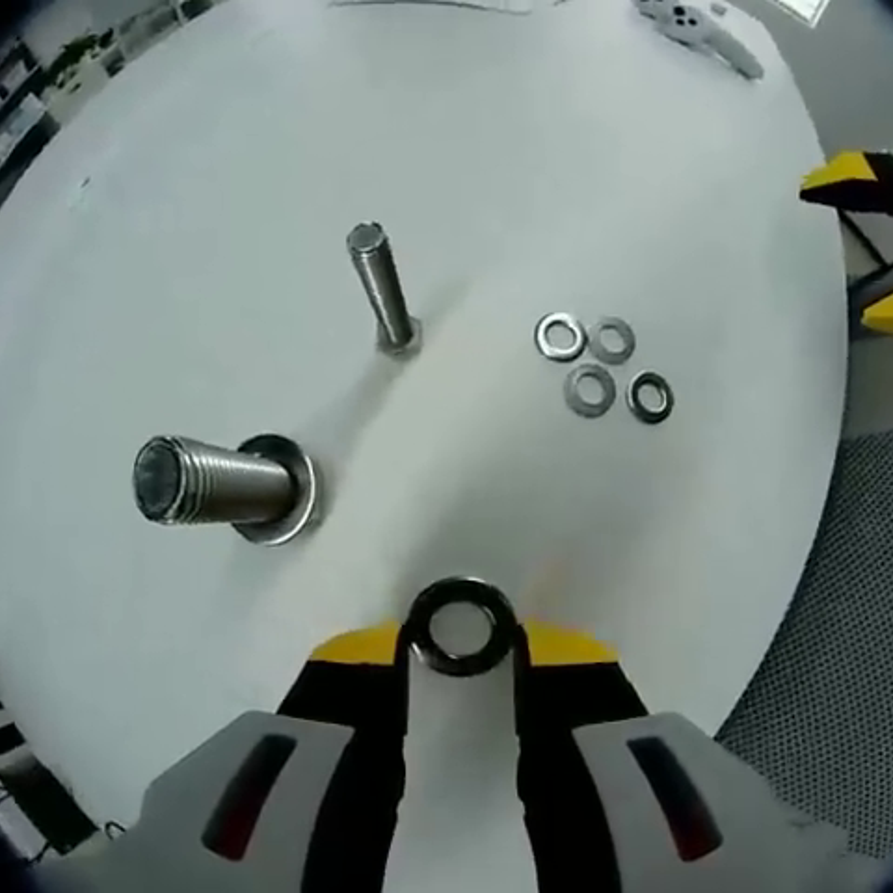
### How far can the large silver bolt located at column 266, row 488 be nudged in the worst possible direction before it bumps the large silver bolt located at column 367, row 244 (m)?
about 0.044 m

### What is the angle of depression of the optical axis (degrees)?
about 82°

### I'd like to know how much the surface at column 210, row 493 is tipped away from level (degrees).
about 90°

